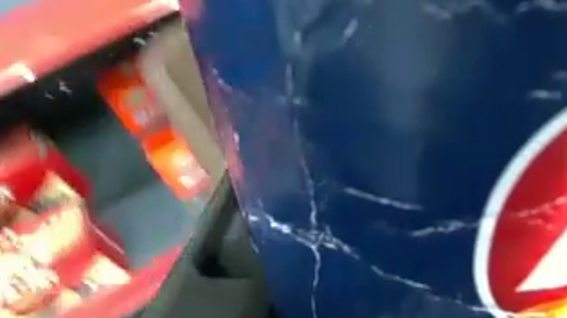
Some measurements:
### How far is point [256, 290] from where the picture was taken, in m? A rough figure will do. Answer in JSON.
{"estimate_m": 0.08}

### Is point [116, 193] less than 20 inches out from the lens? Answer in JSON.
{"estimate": false}

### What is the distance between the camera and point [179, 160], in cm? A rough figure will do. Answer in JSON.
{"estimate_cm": 78}

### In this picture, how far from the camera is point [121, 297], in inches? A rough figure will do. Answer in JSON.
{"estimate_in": 30}

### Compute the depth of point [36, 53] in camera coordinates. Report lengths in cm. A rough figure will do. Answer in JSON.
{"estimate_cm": 43}

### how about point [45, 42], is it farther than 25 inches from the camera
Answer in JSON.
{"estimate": false}

